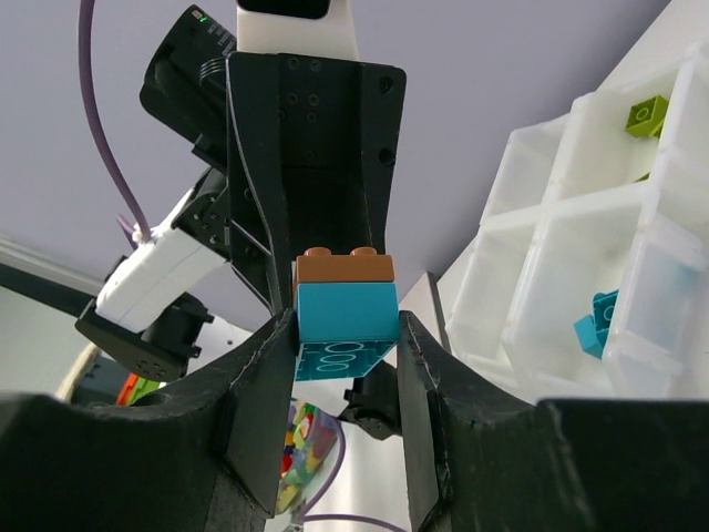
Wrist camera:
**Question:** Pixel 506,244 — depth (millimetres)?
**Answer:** 542 mm.

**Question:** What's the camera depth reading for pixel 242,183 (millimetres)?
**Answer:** 191 mm.

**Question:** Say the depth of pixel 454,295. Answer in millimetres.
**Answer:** 706 mm.

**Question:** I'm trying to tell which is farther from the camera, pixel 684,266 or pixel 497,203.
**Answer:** Pixel 497,203.

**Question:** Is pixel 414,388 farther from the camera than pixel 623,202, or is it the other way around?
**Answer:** Pixel 623,202.

